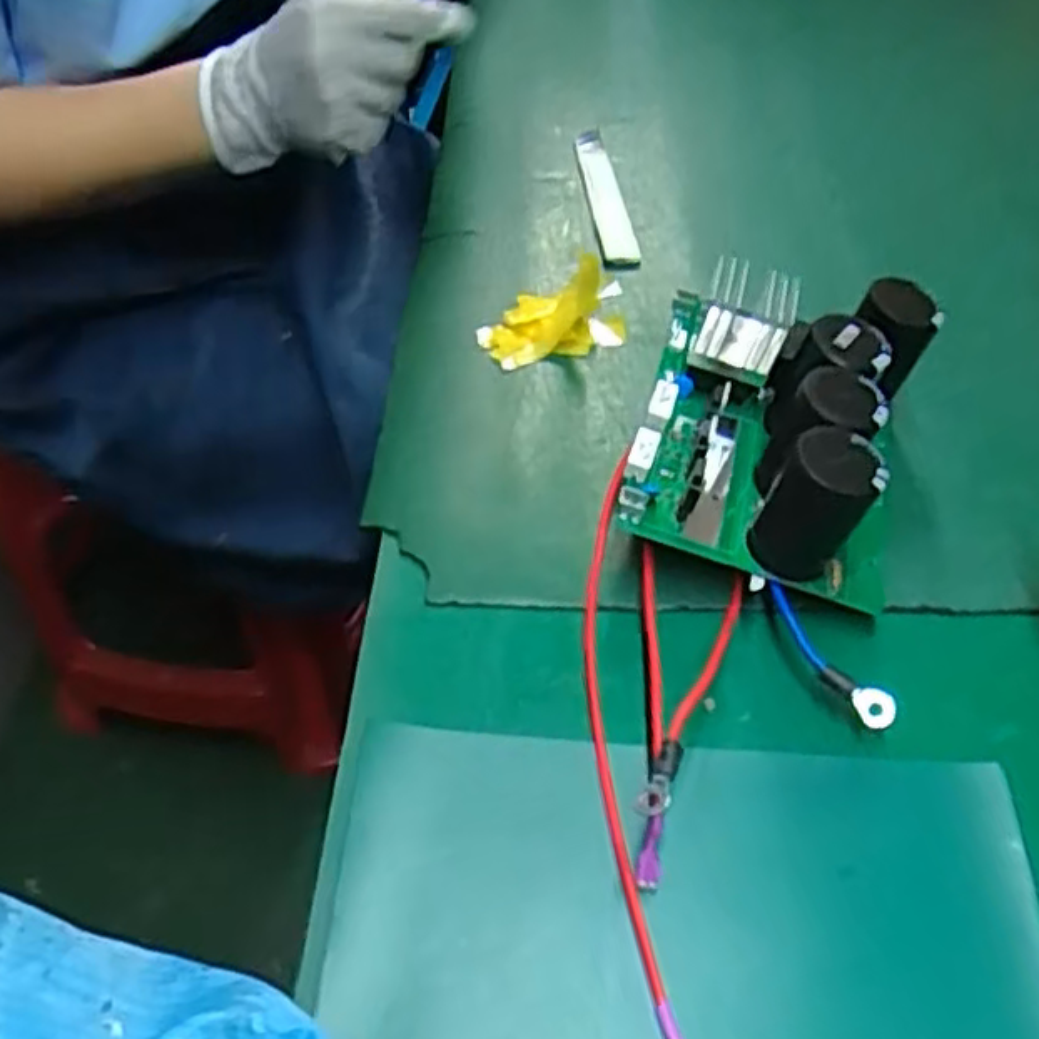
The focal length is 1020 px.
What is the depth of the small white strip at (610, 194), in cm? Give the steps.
Edges: (588, 131), (625, 270)
Actual size ~ 8.5 cm
Size in pixels = sqrt((625 - 588)**2 + (270 - 131)**2) = 144 px
Distance = focal length * actual size / size in pixels = 1020 * 8.5 / 144 = 60.2 cm
